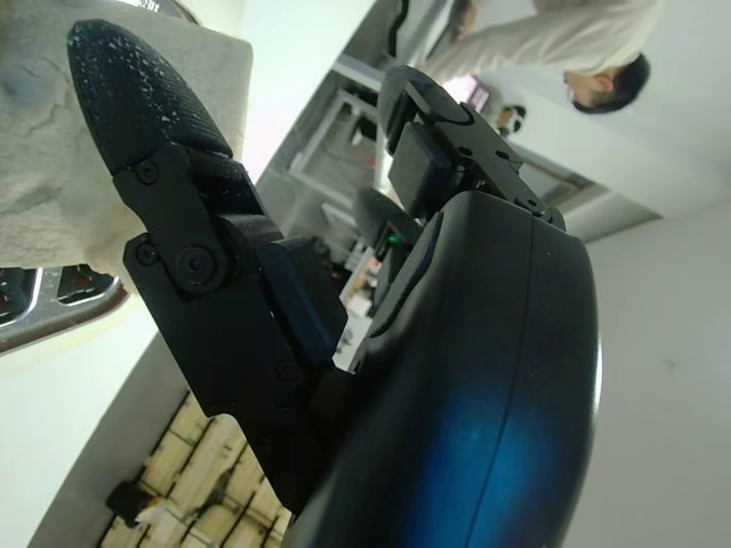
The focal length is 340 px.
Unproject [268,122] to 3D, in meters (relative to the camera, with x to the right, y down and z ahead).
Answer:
(-0.135, -0.238, 0.561)

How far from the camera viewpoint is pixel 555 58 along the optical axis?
36.37 inches

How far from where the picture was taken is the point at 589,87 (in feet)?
3.45

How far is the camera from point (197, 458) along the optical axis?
2.78m

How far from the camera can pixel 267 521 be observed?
3.10m

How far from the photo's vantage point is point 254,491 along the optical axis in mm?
3142

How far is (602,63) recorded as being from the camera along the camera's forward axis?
905 millimetres

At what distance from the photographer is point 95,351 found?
46.5 cm

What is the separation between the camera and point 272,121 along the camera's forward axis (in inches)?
22.58

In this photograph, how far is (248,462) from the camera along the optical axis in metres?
3.19
